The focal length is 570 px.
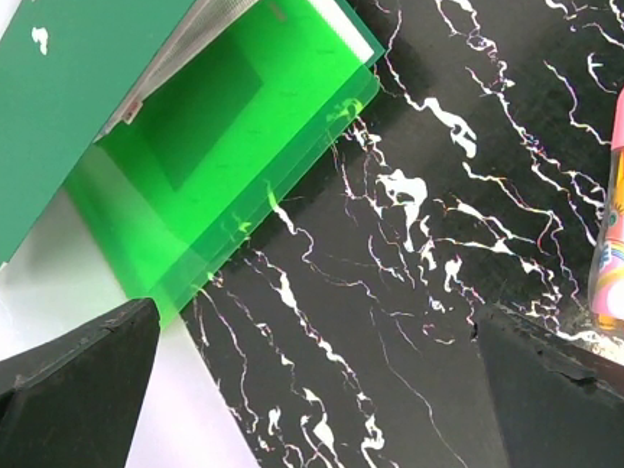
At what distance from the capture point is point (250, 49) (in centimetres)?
46.4

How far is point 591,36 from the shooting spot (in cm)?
31.9

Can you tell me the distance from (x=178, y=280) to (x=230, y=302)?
63mm

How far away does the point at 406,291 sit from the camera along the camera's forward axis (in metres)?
0.381

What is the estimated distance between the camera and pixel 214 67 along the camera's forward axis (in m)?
0.487

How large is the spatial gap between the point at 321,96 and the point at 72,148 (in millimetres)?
180

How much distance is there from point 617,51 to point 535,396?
272 millimetres

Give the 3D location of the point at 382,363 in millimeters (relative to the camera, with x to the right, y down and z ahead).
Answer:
(49, 90, 390)

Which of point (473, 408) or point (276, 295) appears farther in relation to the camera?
point (276, 295)

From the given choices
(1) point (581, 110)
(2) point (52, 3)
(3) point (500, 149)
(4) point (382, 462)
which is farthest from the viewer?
(2) point (52, 3)

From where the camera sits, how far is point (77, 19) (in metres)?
0.432

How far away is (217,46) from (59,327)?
27.2 centimetres

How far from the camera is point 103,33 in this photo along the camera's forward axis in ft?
1.286

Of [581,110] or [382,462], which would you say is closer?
[581,110]

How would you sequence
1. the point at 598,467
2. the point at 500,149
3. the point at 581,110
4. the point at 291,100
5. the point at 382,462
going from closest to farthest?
the point at 598,467 → the point at 581,110 → the point at 500,149 → the point at 382,462 → the point at 291,100

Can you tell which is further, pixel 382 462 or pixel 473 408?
pixel 382 462

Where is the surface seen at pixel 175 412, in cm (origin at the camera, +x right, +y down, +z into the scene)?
(-11.8, 15.4, 48.4)

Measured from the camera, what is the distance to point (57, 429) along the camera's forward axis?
0.096 metres

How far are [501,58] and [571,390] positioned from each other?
297 mm

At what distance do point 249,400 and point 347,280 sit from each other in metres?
0.138

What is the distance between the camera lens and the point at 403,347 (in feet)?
1.250

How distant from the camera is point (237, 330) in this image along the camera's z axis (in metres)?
0.471

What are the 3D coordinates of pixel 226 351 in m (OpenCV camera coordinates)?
(-0.073, 0.100, 0.478)
